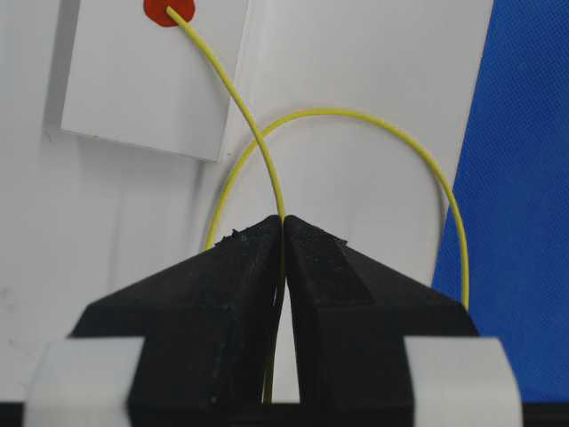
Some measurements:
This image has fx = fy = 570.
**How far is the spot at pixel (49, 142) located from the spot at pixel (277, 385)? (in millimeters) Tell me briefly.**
Roughly 133 millimetres in a straight line.

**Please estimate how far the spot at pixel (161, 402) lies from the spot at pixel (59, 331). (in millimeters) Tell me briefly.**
Around 175 millimetres.

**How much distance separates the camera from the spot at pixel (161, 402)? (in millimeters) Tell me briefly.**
61 millimetres, roughly.

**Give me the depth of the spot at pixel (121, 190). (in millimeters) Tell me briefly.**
I'd estimate 215 millimetres.

